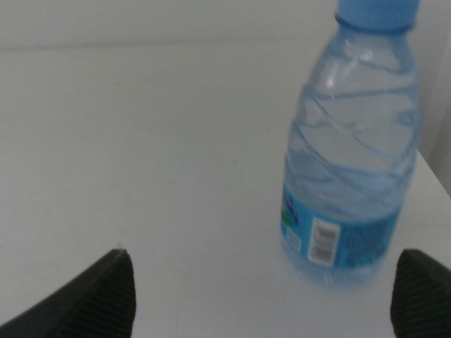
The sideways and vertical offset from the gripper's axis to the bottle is 4.1 cm to the right and 2.4 cm up.
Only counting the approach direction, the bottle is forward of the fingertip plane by 7.5 cm.
